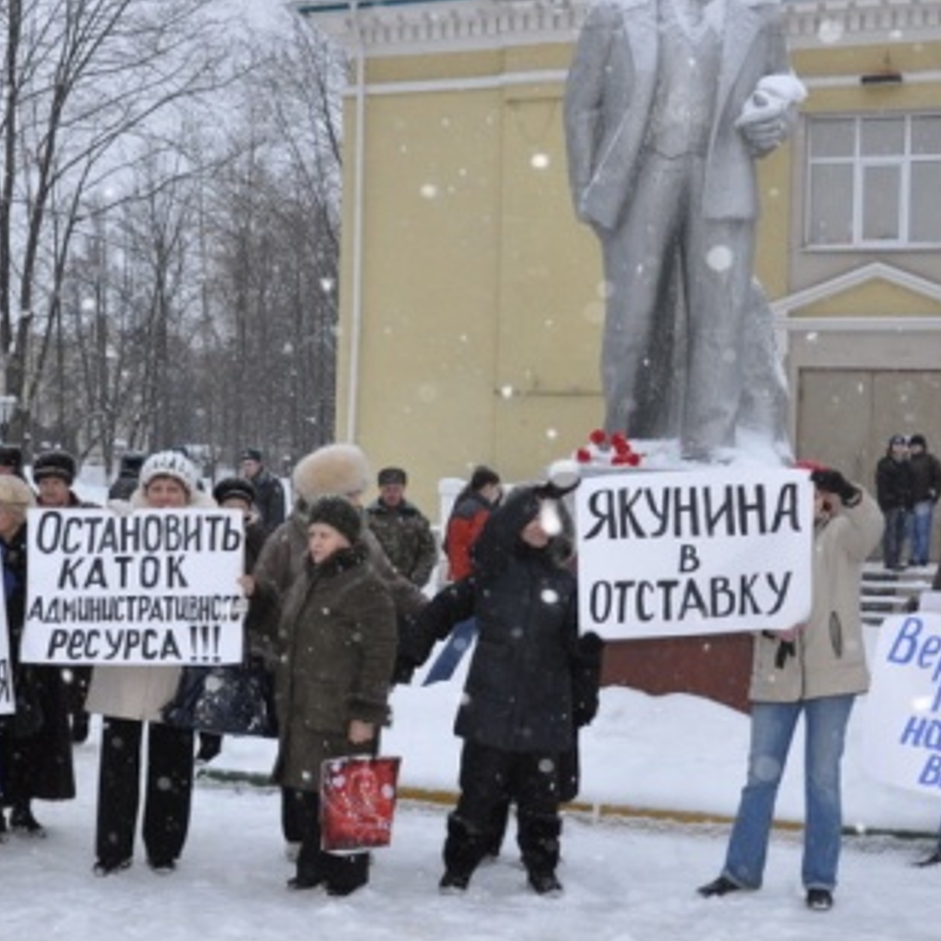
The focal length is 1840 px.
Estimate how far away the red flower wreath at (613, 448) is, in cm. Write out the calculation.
Opposite edges: (574, 454), (643, 458)
Actual span: about 39.1 cm
Span in the image = sqrt((643 - 574)^2 + (458 - 454)^2) = 69 px
Depth = focal length * actual span / span in the image = 1840 * 39.1 / 69 = 1042.7 cm
